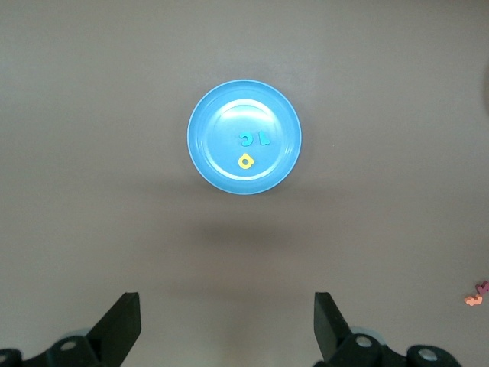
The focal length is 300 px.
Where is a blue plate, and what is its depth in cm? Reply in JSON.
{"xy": [243, 134], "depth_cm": 52.8}
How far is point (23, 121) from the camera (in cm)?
53.5
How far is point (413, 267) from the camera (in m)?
0.581
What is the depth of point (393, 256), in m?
0.577
